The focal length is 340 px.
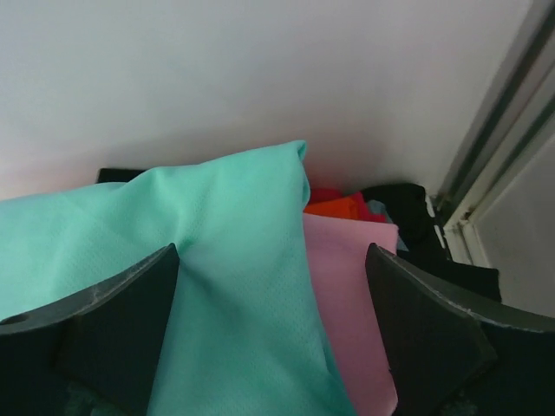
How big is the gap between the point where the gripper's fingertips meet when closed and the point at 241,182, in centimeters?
3.5

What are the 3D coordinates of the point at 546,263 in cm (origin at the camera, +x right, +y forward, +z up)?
(16.7, 20.7, -3.4)

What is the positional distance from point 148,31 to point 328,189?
0.174 metres

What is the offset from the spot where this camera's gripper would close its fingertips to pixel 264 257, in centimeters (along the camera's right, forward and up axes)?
(-0.2, -2.1, 0.2)

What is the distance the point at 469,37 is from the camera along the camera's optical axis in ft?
0.504

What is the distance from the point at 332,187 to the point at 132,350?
0.656 feet

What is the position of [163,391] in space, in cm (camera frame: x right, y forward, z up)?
(-3.9, 11.5, -6.3)

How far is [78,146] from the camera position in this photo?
0.641 feet

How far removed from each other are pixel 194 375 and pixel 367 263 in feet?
0.266

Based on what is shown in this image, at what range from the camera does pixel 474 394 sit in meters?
0.071

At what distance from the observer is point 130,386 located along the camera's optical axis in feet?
0.333

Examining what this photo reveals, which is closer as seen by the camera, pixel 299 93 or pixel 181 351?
pixel 181 351

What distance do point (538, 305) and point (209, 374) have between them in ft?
0.742

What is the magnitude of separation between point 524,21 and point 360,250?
124mm

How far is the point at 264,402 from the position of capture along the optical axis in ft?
0.351

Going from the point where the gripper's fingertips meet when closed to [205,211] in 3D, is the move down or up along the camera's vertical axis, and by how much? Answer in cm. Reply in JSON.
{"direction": "up", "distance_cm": 2.0}

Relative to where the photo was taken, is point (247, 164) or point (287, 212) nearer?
point (287, 212)

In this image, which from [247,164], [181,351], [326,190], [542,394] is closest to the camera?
[542,394]

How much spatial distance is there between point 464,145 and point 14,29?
9.97 inches

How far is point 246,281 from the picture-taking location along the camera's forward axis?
0.126m

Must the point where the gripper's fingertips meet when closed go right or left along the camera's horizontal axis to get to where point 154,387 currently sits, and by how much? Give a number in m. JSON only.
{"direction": "left", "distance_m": 0.040}

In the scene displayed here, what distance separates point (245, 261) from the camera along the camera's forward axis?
0.130 meters

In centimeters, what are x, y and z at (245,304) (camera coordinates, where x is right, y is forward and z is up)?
(-1.1, 12.3, -3.5)

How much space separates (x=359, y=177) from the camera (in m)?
0.262

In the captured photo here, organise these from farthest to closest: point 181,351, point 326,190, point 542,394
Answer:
point 326,190, point 181,351, point 542,394

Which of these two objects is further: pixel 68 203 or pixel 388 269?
pixel 68 203

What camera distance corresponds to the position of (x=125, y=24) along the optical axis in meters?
0.131
